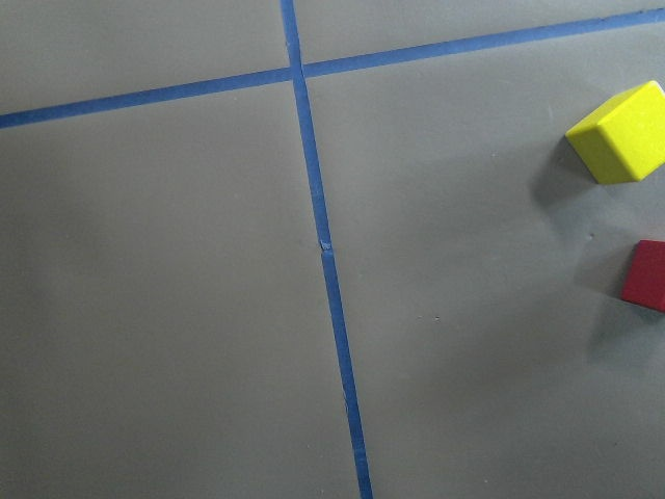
(1) Distance of point column 331, row 463 from the lens?
Solution: 15.2 inches.
(2) How much distance separates the camera from point column 139, row 141?
Solution: 14.4 inches.
(3) What is the depth value of point column 281, row 255?
Solution: 14.7 inches.
(4) Using depth, how far is point column 331, row 463 from point column 352, row 119?
Solution: 10.6 inches.
(5) How far does point column 139, row 141 sit from point column 281, row 255?
Solution: 5.4 inches.
(6) Compute the depth of point column 590, row 212 in camera coordinates.
Solution: 14.8 inches.
(7) Point column 360, row 242 — depth?
Solution: 14.7 inches.
